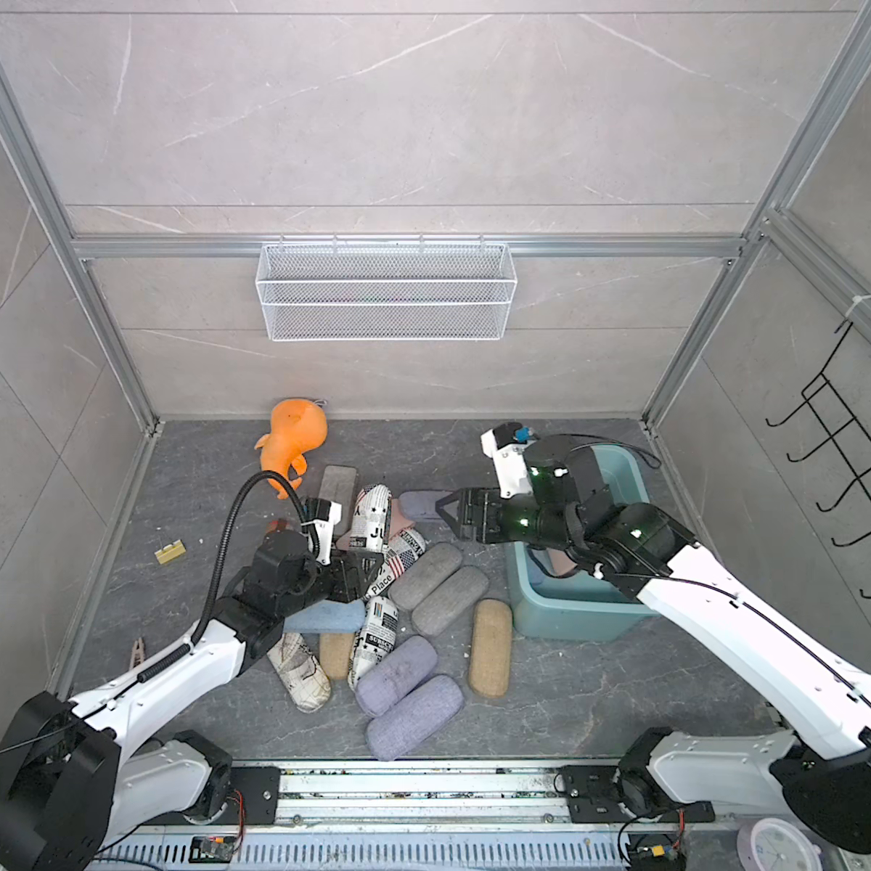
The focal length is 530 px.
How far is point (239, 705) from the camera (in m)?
0.835
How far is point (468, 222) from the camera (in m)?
0.918
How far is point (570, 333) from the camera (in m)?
1.105
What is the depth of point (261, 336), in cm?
95.3
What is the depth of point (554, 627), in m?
0.912
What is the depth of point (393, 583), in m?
0.931
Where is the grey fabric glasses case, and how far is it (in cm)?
(458, 594), 91.6 cm
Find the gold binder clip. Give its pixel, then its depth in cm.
(168, 553), 98.8 cm
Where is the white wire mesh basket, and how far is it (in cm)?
(306, 297), 90.1 cm
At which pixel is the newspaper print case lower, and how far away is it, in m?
(379, 636), 0.861 m
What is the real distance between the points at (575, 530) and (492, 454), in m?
0.158
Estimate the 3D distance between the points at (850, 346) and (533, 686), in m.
0.686
